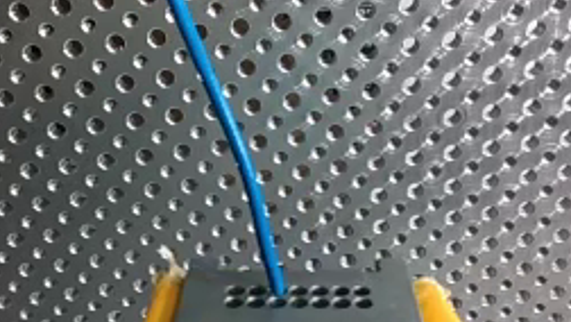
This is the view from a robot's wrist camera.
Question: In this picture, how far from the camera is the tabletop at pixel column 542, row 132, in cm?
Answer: around 35.5 cm

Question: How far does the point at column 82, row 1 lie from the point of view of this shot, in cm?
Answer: around 32.0 cm

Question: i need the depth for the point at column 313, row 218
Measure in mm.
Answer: around 374 mm

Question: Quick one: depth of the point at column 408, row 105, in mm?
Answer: around 347 mm

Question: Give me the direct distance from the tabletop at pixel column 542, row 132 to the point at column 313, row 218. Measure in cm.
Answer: around 12.8 cm

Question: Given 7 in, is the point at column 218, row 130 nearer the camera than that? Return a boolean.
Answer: false

